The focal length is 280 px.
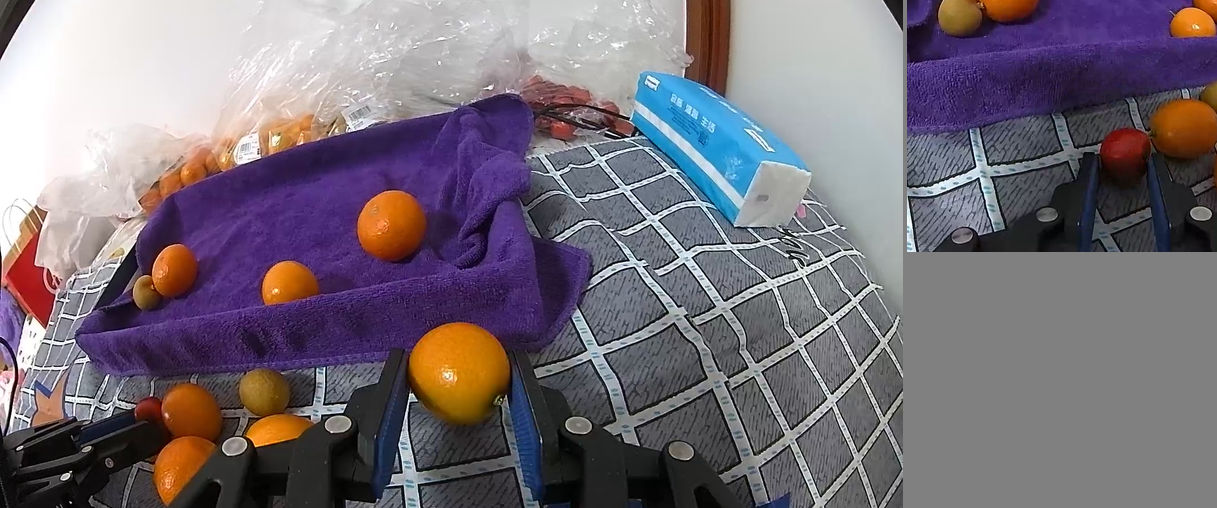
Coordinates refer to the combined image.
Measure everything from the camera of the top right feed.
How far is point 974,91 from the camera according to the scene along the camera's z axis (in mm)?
114

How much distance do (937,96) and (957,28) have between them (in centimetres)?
5.6

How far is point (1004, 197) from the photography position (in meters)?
0.113

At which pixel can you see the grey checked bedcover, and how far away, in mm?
[945, 184], 113 mm

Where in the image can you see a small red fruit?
(1125, 153)

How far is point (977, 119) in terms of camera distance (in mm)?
125

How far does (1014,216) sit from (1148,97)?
0.099 metres

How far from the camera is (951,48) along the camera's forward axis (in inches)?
5.89

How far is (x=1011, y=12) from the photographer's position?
0.512 feet

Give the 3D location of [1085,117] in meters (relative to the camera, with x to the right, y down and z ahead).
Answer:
(0.012, -0.004, 0.141)

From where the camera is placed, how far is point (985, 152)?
123 millimetres

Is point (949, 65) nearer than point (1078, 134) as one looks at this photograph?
Yes

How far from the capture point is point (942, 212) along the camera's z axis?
0.106 metres

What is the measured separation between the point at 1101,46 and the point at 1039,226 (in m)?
0.082

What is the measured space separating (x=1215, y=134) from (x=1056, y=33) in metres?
0.112

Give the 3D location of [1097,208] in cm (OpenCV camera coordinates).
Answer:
(1.5, 3.7, 11.8)

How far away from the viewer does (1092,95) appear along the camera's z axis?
0.453 feet

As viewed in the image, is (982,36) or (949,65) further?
(982,36)

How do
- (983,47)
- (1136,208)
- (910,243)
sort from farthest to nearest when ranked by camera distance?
(983,47) → (1136,208) → (910,243)
